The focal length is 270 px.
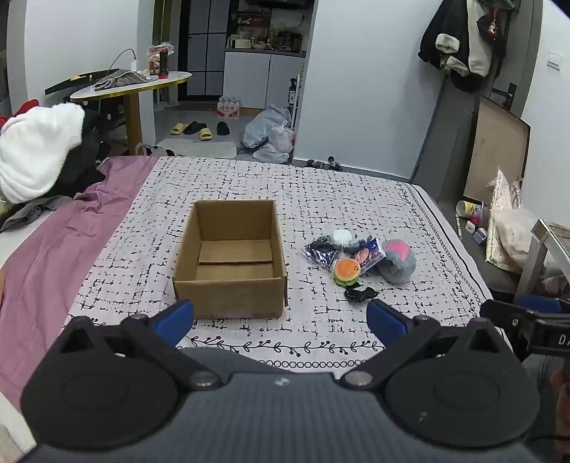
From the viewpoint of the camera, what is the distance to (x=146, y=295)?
38.8cm

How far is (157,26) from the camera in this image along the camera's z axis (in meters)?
2.118

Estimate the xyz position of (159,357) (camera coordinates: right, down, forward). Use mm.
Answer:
(-34, 34, 64)

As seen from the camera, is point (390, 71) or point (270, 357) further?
point (390, 71)

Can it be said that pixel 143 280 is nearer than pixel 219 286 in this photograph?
No

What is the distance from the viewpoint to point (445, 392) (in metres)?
0.046

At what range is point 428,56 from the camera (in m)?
1.090

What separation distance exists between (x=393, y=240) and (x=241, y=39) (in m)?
2.684

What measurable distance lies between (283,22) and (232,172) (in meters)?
2.644

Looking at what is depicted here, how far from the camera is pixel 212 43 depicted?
2.463 metres

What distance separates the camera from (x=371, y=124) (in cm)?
155.7

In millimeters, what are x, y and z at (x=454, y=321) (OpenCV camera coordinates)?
(340, 165, 421)

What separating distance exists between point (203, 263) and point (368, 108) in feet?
4.953

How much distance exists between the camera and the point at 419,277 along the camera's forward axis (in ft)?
1.683

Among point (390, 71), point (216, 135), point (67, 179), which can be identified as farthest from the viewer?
point (216, 135)

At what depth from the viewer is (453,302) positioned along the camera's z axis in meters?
0.454

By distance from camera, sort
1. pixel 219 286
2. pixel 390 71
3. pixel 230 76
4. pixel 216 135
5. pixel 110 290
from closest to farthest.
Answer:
pixel 219 286 → pixel 110 290 → pixel 390 71 → pixel 216 135 → pixel 230 76

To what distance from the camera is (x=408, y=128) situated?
154.7cm

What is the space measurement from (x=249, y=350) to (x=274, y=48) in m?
2.913

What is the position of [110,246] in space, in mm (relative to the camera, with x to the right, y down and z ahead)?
(-365, 20, 487)

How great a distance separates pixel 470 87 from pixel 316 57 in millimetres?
903

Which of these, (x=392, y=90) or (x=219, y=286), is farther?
(x=392, y=90)

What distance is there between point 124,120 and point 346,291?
164.4 centimetres
